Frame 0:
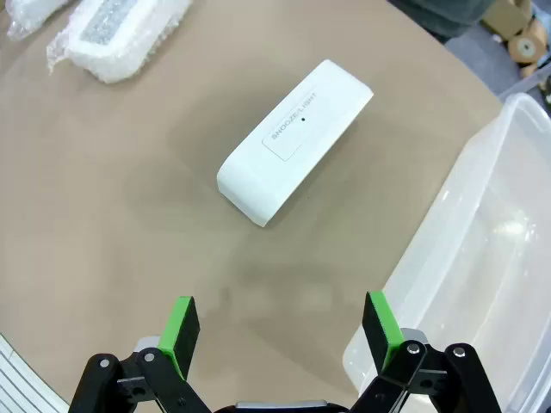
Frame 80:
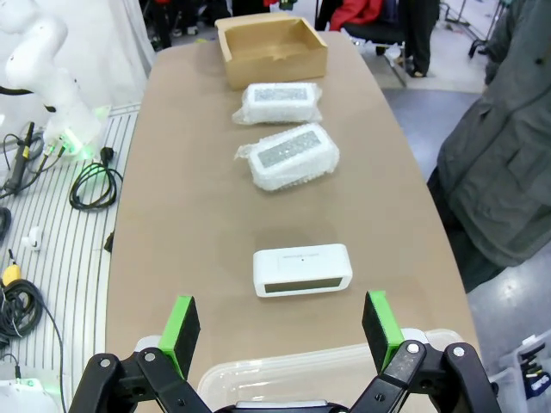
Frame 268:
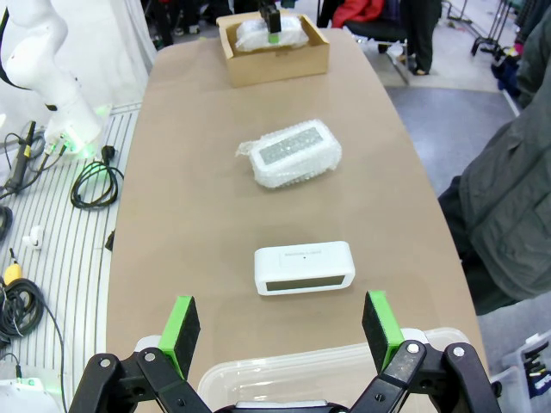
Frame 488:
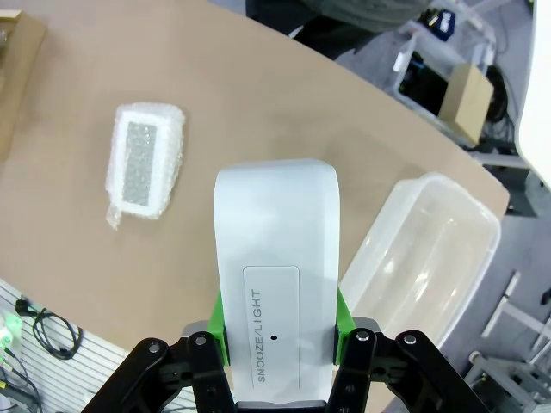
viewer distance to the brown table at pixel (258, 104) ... 442 mm.
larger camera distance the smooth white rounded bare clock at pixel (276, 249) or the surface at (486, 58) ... The surface at (486, 58).
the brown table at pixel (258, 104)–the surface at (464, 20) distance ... 1702 mm.
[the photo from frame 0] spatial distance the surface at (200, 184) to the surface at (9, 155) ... 217 mm.
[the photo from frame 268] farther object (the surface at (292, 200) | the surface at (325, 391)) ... The surface at (292, 200).
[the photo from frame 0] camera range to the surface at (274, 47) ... 295 mm.
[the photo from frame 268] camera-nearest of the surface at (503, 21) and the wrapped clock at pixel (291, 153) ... The wrapped clock at pixel (291, 153).
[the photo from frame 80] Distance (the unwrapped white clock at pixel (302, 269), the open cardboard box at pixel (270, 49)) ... 674 mm.
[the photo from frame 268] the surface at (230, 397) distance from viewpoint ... 381 mm.
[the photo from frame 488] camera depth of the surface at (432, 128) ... 485 mm.
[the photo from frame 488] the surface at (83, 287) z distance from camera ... 460 mm.
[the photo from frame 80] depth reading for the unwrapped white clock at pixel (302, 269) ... 411 mm.
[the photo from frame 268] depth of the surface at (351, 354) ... 327 mm.
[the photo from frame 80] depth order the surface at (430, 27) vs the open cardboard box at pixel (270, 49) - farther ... The surface at (430, 27).
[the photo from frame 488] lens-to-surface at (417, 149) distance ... 488 mm.
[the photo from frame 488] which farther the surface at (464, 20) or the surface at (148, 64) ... The surface at (464, 20).
